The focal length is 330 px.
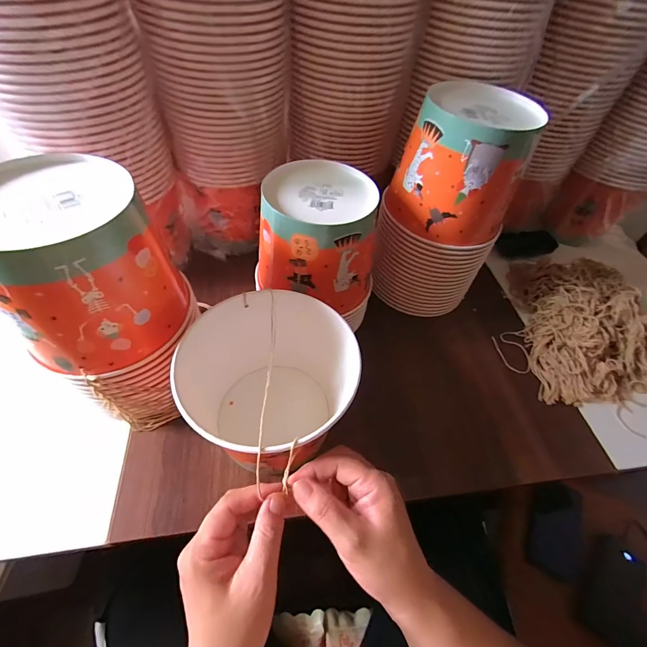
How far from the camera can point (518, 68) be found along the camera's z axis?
40.6 centimetres

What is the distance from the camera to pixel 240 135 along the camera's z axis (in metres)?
0.407

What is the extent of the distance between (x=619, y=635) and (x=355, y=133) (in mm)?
882

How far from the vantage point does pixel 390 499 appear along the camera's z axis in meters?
0.250

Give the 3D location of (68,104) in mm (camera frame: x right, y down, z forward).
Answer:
(-249, -214, 326)

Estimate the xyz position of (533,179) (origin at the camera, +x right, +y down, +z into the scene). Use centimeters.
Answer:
(35.6, -24.5, 56.7)

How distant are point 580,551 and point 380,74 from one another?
83.7 centimetres

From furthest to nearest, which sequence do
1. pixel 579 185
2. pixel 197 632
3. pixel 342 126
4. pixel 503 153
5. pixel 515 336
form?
pixel 579 185 → pixel 515 336 → pixel 342 126 → pixel 503 153 → pixel 197 632

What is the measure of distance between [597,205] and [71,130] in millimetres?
801

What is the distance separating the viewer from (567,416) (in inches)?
17.27

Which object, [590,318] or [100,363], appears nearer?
[100,363]

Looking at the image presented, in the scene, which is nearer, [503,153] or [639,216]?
[503,153]

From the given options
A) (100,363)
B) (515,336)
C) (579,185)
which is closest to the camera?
(100,363)

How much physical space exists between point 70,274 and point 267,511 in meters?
0.225

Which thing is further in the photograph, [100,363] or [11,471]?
[11,471]

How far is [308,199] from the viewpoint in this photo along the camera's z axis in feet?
1.247

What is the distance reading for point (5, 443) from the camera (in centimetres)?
47.3

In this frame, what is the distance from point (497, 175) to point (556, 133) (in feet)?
0.867

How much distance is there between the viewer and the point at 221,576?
225 mm

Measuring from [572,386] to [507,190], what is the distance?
0.912 ft

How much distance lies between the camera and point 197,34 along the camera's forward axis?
0.334 m

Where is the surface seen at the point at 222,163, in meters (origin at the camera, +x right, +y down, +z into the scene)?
(-0.129, -0.205, 0.428)

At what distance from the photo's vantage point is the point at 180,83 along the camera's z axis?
0.363 metres
